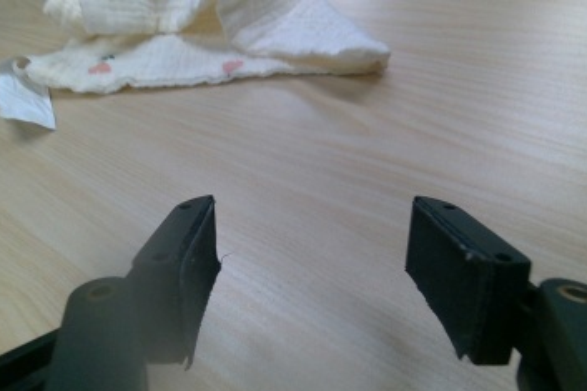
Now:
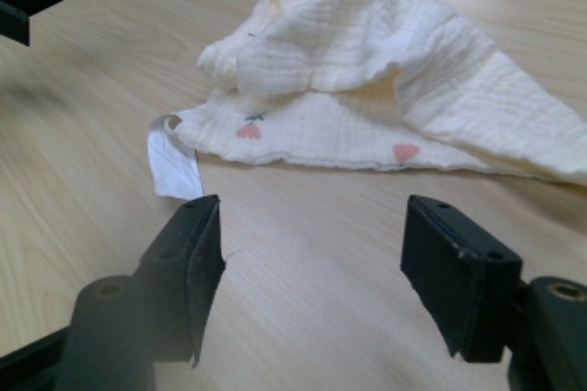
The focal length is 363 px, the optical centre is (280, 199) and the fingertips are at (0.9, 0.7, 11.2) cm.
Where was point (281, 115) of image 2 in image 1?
[131, 54]
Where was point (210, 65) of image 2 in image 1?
[57, 13]
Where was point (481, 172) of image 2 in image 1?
[290, 73]
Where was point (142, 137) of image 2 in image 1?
out of view
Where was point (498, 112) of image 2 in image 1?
[302, 29]
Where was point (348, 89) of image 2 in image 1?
[186, 24]
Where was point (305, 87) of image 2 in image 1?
[153, 30]
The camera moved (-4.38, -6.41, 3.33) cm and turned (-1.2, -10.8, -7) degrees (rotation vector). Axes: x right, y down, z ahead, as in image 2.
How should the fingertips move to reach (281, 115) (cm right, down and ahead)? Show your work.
Match in image 1: (131, 54)
Lens distortion: small
Without the rotation = (131, 54) rotated by (1.2, 10.8, 7) degrees = (223, 41)
Shift in y = 41 − 115 = -74 px
Pixels from centre = 41 − 199 = -158 px
Depth = (focal length × move down − pixels from centre × move ahead) ÷ shift = (363 × (-6.41) − (-158) × 3.33) ÷ (-74) = (-2326.83 − (-526.14)) ÷ (-74) = -1800.69 ÷ (-74) = 24.3 cm
Right of the camera = (x − centre x) × depth ÷ focal length = (281 − 280) × 24.3 ÷ 363 = 0.1 cm
Down from the camera = (y − centre y) × depth ÷ focal length = (115 − 199) × 24.3 ÷ 363 = -5.6 cm
From the fingertips = (right, down, depth) − fingertips = (0.1, -5.6, 24.3) − (0.9, 0.7, 11.2) = (-0.8, -6.3, 13.1) cm
Is that point where the fingertips would close? no
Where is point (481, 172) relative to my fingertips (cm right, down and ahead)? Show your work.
Match in image 1: (290, 73)
Lens distortion: small
Without the rotation = (290, 73) rotated by (1.2, 10.8, 7) degrees = (376, 67)
Shift in x = 376 − 481 = -105 px
Pixels from centre = 376 − 280 = 96 px
Depth = (focal length × move right − pixels from centre × move ahead) ÷ shift = (363 × (-4.38) − 96 × 3.33) ÷ (-105) = (-1589.94 − 319.68) ÷ (-105) = -1909.62 ÷ (-105) = 18.2 cm
Right of the camera = (x − centre x) × depth ÷ focal length = (481 − 280) × 18.2 ÷ 363 = 10.1 cm
Down from the camera = (y − centre y) × depth ÷ focal length = (172 − 199) × 18.2 ÷ 363 = -1.4 cm
From the fingertips = (right, down, depth) − fingertips = (10.1, -1.4, 18.2) − (0.9, 0.7, 11.2) = (9.2, -2.1, 7.0) cm
Is that point where the fingertips would close? no
